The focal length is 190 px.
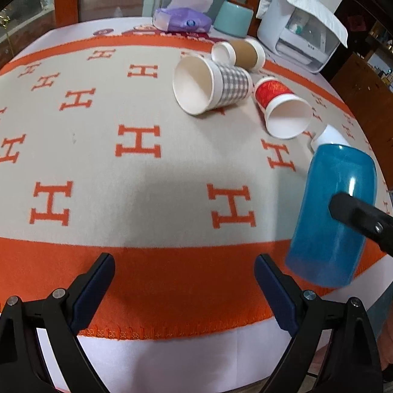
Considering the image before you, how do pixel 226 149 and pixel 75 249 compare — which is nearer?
pixel 75 249

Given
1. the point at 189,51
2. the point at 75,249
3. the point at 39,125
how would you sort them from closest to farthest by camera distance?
1. the point at 75,249
2. the point at 39,125
3. the point at 189,51

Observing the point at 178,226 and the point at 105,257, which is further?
the point at 178,226

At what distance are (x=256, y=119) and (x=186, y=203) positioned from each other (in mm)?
167

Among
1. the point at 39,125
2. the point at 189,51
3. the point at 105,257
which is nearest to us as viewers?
the point at 105,257

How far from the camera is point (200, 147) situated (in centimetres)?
19.3

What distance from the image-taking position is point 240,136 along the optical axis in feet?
0.708

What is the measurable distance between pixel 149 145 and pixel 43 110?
167 millimetres

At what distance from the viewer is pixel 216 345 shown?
122 mm

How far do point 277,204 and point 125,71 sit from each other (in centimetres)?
28.0

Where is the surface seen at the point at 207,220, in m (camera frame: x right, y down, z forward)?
(0.010, 0.021, 0.164)

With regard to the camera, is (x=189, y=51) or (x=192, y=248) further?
(x=189, y=51)

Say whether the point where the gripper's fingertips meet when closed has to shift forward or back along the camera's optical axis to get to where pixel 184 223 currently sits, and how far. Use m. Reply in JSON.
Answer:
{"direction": "forward", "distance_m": 0.029}

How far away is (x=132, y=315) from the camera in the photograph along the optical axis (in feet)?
0.384

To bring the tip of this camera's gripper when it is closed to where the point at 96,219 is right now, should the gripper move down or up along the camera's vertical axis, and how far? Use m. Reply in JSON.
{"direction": "up", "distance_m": 0.022}

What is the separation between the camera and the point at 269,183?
199mm

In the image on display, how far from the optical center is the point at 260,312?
0.142 m

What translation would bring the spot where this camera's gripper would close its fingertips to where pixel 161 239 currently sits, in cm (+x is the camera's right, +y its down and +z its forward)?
(-1.9, -0.6, 1.9)

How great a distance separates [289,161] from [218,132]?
104 millimetres

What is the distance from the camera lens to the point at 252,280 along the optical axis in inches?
6.00

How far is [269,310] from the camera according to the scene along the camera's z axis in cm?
14.4

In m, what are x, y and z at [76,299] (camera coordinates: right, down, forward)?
(-0.052, 0.045, 0.060)

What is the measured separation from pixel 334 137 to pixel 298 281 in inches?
8.23

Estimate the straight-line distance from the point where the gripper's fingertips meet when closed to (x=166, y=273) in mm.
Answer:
26

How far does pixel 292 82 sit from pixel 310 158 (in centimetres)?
26.4

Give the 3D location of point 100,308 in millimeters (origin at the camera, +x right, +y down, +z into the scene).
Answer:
(-74, 87, 112)

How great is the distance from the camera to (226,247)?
0.159m
